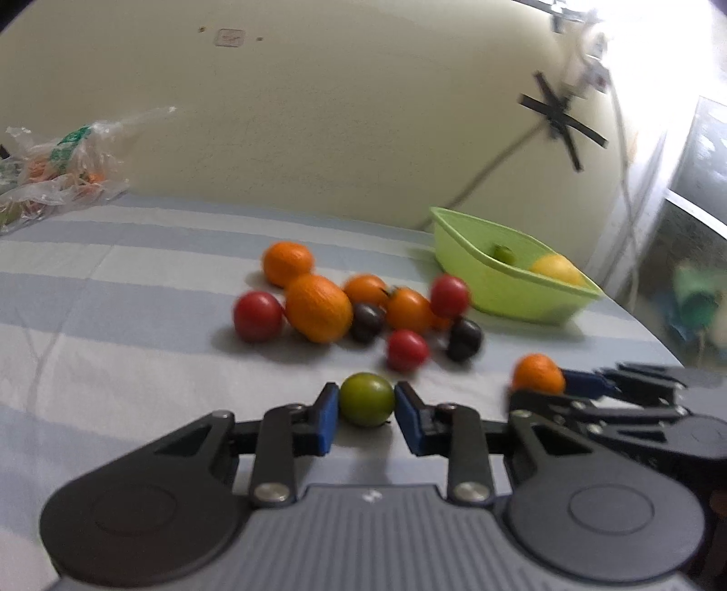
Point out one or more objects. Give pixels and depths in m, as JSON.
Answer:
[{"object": "small green tomato", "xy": [503, 252], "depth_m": 0.412}, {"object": "green tub", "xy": [514, 296], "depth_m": 0.288}]

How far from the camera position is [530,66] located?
0.380m

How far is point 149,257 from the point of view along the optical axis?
240 millimetres

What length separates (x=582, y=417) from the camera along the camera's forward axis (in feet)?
0.480

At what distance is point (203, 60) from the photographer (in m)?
0.293

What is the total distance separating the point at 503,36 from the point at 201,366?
552 mm

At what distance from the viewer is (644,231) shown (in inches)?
21.21

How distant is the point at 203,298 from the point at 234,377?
0.078 m

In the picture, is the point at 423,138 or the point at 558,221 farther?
the point at 558,221

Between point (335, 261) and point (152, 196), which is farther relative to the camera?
point (152, 196)

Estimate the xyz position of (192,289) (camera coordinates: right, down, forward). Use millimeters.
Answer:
(-129, -17, 220)

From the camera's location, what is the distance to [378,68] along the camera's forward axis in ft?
1.172

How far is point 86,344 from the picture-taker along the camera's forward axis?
146 millimetres

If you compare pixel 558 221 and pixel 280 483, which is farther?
pixel 558 221

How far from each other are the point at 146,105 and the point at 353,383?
0.436 meters

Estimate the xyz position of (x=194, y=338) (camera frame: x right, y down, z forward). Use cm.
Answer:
(-10.6, 1.6, 18.2)

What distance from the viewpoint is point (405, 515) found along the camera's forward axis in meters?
0.055

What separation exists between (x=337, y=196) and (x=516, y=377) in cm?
35.2
